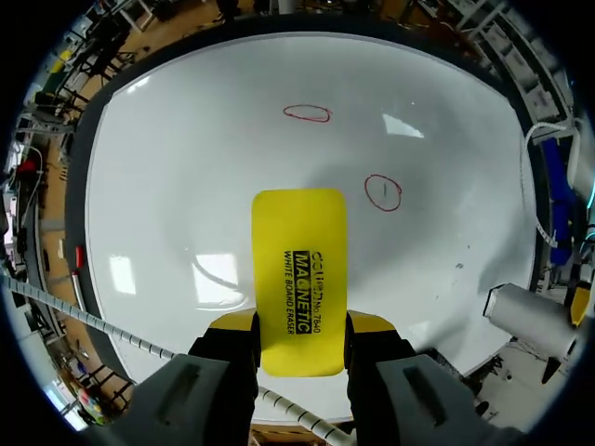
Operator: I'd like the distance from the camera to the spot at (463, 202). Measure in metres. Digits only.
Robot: 0.182
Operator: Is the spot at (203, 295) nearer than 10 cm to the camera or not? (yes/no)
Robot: No.
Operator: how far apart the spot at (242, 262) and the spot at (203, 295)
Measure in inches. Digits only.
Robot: 2.4
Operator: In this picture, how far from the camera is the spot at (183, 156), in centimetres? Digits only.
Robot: 17.7
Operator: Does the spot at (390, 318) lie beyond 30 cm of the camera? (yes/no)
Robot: No.
